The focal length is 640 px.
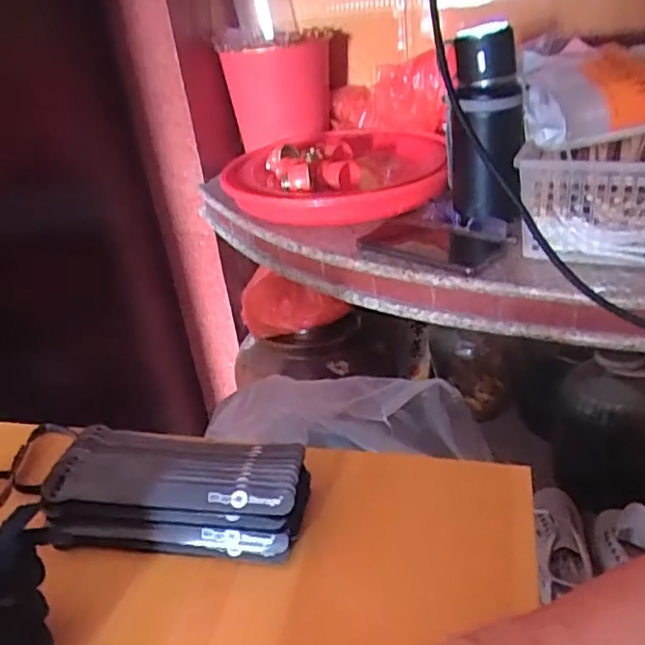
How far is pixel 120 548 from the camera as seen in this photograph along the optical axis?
515 millimetres

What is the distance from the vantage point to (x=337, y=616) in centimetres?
48.2

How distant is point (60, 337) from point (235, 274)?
0.484 meters

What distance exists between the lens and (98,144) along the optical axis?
3.620 ft

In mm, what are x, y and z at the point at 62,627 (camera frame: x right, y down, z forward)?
(-184, 215, 450)

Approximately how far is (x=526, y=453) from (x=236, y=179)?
659 millimetres

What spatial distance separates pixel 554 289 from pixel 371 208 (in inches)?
10.85

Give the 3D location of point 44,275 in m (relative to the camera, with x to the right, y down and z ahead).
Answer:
(-0.581, -0.098, 1.335)

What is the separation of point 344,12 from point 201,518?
0.879 m

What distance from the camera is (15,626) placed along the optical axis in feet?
1.389

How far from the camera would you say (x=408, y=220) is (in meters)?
0.830

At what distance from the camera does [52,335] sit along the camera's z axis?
4.819ft

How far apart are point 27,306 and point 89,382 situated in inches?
10.45

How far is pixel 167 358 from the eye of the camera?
1.604 metres

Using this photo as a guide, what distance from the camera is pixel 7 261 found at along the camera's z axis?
130.6 cm

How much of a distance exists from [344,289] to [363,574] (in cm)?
38.3

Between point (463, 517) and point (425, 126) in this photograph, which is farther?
point (425, 126)

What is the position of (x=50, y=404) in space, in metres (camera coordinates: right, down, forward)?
(-0.677, 0.205, 1.586)

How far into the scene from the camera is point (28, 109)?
3.273ft

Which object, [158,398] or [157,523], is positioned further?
[158,398]

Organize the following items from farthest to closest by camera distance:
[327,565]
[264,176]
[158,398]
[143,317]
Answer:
1. [158,398]
2. [143,317]
3. [264,176]
4. [327,565]

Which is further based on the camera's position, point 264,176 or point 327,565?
point 264,176

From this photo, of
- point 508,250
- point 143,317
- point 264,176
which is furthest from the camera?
point 143,317
